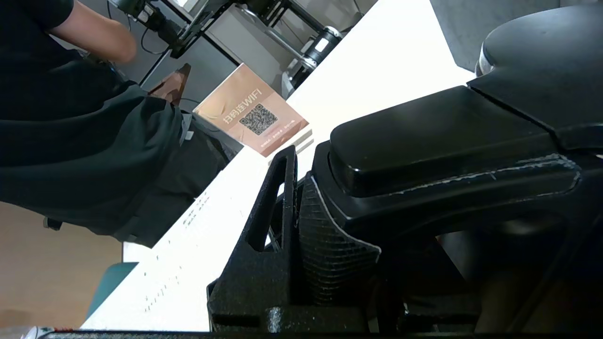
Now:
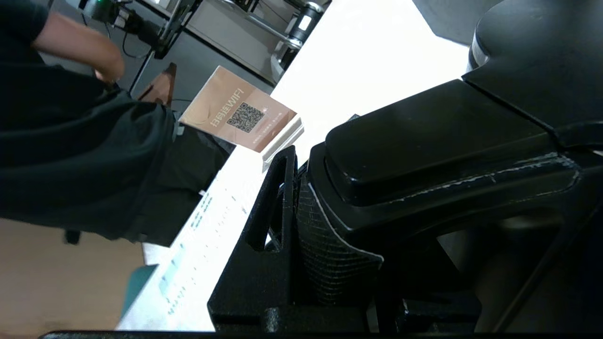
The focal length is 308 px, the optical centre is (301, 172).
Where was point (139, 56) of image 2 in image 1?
[155, 52]
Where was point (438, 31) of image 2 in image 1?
[460, 61]
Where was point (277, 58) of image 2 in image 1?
[289, 76]
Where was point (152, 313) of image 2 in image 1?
[126, 310]
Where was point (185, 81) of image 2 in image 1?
[196, 84]
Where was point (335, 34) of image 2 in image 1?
[357, 53]
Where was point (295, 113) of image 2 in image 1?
[307, 122]
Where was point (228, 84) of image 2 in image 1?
[248, 83]
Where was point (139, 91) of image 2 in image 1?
[150, 86]
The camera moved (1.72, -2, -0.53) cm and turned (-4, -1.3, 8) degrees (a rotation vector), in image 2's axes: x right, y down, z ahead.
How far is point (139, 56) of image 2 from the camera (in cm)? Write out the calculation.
In image 1: (155, 52)
Lens distortion: small
Without the rotation = (155, 52) rotated by (4, 1.3, -8) degrees = (143, 50)
Parallax in y = 50 - 56 = -6 px, too small to triangulate
Depth ≈ 126.7 cm
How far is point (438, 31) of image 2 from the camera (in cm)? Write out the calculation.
In image 1: (460, 61)
Lens distortion: small
Without the rotation = (460, 61) rotated by (4, 1.3, -8) degrees = (455, 12)
Parallax in y = 12 - 31 = -19 px
Pixels from centre = 12 - 172 = -160 px
Depth = (focal length · move down - pixels from centre · move ahead) / parallax = (308 · (-2) - (-160) · (-0.53)) / (-19) = (-616 - 84.8) / (-19) = -700.8 / (-19) = 36.9 cm
